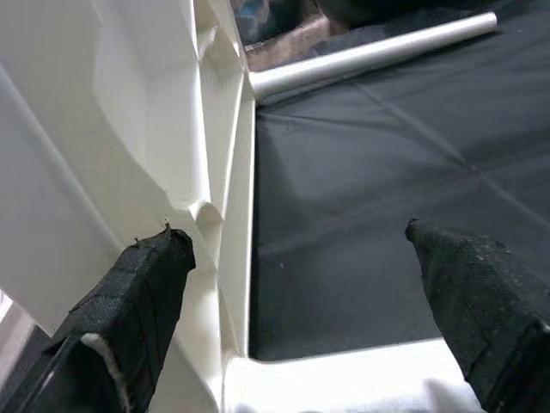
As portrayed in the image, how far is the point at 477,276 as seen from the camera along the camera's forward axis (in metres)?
0.073

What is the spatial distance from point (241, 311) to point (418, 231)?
181 mm

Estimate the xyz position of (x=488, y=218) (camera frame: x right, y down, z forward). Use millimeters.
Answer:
(168, 10, 278)

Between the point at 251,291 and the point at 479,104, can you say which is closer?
the point at 251,291

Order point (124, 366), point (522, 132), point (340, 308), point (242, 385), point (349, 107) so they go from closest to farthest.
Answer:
point (124, 366) < point (242, 385) < point (340, 308) < point (522, 132) < point (349, 107)

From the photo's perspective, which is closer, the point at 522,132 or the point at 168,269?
the point at 168,269

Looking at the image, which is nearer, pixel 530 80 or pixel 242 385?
pixel 242 385

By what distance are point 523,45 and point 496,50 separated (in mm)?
38

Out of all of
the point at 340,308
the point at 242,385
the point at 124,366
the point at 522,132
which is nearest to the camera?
the point at 124,366

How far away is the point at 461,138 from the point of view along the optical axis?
395 mm

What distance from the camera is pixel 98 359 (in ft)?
0.197

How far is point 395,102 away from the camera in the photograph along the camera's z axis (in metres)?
0.542

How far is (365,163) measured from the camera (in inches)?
16.32

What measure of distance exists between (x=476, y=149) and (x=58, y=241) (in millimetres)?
390

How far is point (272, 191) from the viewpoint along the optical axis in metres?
0.422

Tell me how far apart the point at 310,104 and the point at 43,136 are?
605mm

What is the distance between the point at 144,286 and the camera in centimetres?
7.2

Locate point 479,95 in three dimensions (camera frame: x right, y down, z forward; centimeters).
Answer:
(27.4, -15.1, 47.6)

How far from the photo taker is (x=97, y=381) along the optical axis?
0.060 metres

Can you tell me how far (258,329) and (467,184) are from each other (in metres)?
0.228

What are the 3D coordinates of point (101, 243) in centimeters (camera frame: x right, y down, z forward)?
(-4.7, 1.0, 9.2)

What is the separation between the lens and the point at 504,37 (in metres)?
0.626

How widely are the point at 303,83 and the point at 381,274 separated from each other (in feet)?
1.623
